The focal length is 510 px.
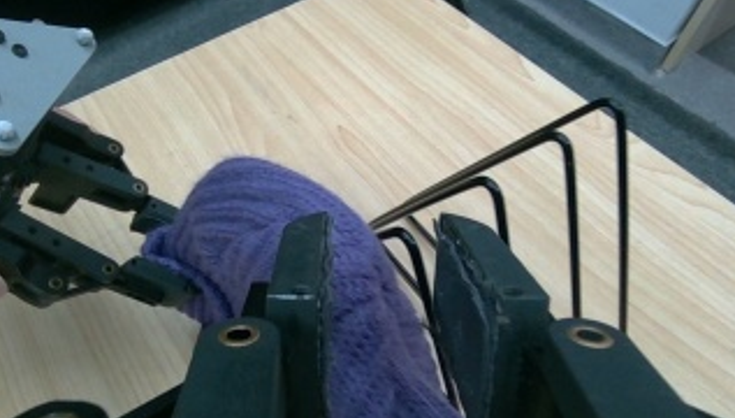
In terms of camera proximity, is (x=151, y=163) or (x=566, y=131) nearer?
(x=151, y=163)

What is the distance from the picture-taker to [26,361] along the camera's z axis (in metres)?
0.29

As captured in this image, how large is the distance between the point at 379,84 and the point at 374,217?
134mm

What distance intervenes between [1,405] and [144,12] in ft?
4.64

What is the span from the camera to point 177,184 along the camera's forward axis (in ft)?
1.22

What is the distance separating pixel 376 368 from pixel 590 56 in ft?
4.79

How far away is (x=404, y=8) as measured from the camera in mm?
495

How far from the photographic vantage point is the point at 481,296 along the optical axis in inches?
3.23

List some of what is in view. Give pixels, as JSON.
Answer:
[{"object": "hat", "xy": [244, 224]}]

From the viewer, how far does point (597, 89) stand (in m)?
1.30

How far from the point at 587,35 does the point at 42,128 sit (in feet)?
4.84

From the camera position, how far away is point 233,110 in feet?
1.36

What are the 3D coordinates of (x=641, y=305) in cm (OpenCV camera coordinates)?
(17.3, 6.1, 32.6)

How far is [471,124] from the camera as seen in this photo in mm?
411

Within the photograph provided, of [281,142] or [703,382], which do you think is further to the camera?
[281,142]

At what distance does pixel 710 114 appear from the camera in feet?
4.12

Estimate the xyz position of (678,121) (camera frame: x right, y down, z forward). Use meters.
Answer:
(0.737, -0.206, 1.241)

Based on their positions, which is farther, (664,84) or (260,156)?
(664,84)
